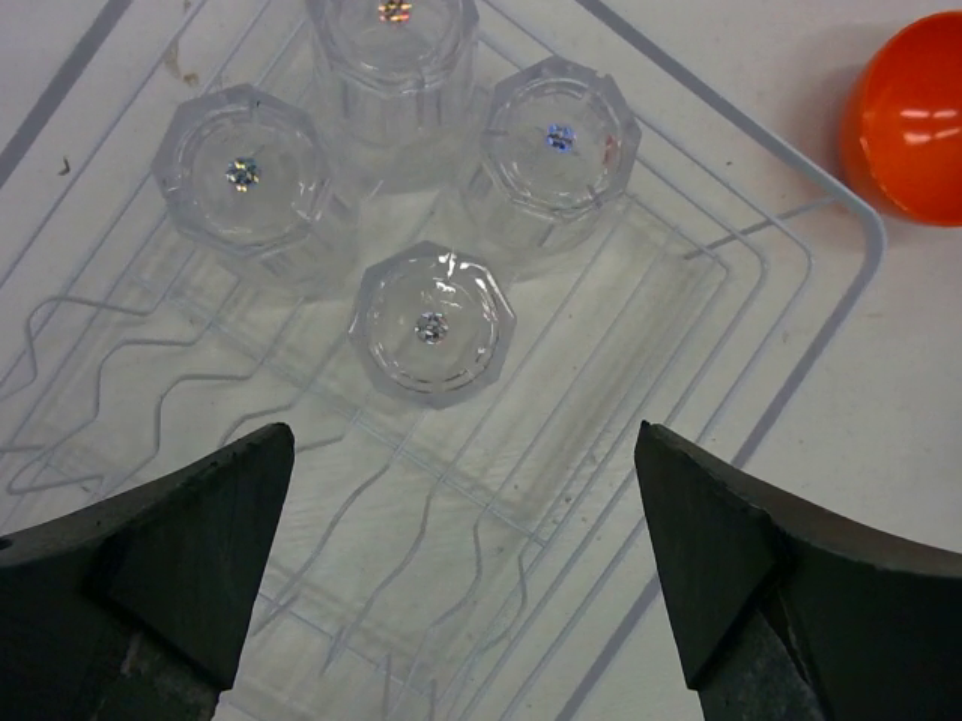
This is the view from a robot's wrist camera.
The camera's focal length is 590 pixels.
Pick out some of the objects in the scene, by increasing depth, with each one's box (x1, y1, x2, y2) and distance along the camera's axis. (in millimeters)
- clear plastic cup: [152, 84, 358, 296]; 220 mm
- clear plastic cup: [308, 0, 478, 185]; 225 mm
- clear plastic cup: [349, 242, 516, 409]; 230 mm
- clear plastic cup: [460, 57, 640, 275]; 233 mm
- orange bowl: [839, 11, 962, 227]; 339 mm
- white wire dish rack: [0, 0, 884, 721]; 352 mm

